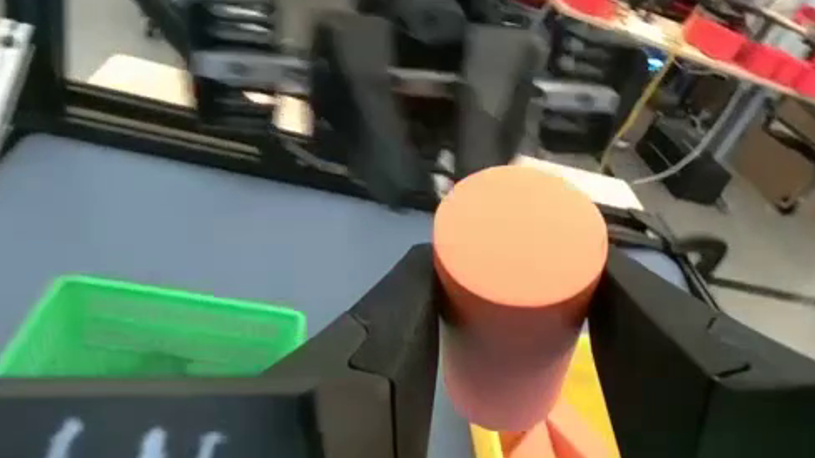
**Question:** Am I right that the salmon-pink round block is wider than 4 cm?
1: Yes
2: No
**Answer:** 2

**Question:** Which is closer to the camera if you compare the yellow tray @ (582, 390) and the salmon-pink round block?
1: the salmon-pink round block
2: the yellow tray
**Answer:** 1

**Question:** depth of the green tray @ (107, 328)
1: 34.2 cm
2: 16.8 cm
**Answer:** 1

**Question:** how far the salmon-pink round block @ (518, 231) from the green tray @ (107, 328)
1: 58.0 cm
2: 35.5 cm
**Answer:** 2

